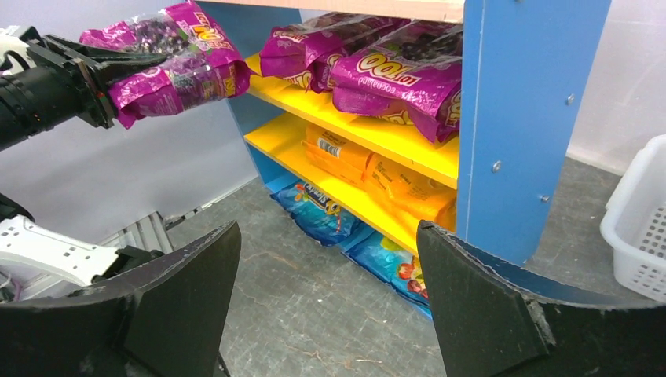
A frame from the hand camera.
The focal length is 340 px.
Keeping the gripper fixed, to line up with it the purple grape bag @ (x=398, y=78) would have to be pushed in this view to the left.
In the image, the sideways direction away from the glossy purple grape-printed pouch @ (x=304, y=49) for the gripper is right.
